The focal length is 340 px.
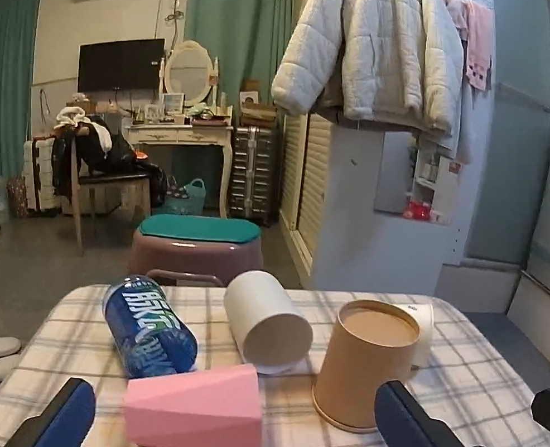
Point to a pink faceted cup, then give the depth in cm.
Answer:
(194,408), 19.4 cm

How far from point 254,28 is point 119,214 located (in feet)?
6.04

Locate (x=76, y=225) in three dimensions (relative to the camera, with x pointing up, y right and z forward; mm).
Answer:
(26, -1059, 1636)

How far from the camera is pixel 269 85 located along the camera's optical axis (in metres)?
2.60

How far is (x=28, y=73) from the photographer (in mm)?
2344

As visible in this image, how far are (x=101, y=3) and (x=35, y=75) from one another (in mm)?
871

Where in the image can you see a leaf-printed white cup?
(425, 337)

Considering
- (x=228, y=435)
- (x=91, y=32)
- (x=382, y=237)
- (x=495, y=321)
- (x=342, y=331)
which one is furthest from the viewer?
(x=91, y=32)

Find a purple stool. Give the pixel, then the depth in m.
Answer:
(197, 249), 0.766 m

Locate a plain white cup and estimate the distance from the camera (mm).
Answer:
[266,322], 291 mm

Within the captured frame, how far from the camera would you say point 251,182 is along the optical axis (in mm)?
2385

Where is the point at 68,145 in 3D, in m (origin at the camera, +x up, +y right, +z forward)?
(0.452, -1.042, 1.527)

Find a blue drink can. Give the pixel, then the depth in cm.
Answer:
(149, 330), 25.1 cm

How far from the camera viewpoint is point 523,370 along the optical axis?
1.10 meters

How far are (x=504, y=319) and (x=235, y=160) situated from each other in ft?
6.46

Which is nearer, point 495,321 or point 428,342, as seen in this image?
point 428,342

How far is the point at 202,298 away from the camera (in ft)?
1.42

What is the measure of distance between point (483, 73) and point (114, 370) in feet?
5.08

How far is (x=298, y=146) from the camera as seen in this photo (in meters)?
2.07

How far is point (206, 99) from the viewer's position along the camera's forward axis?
2.52 meters

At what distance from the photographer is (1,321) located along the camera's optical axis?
1.02 m

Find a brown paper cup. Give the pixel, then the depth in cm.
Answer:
(367,364), 23.5 cm

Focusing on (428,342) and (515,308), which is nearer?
(428,342)
